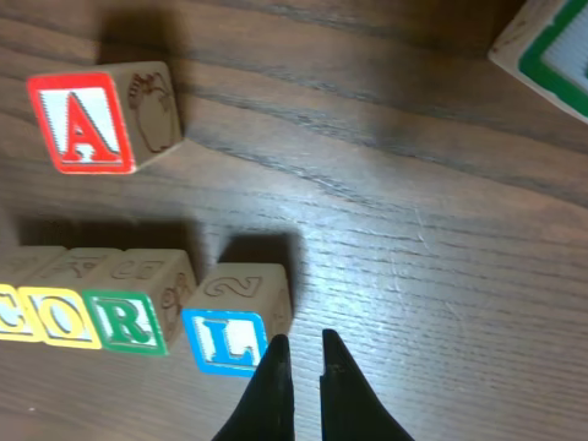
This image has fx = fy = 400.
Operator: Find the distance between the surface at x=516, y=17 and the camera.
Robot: 102 mm.
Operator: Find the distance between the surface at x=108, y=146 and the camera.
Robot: 116 mm.
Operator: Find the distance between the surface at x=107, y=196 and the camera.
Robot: 162 mm.
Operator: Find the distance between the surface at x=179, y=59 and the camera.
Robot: 130 mm.
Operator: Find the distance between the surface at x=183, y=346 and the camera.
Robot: 192 mm.
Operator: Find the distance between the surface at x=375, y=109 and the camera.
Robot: 122 mm.
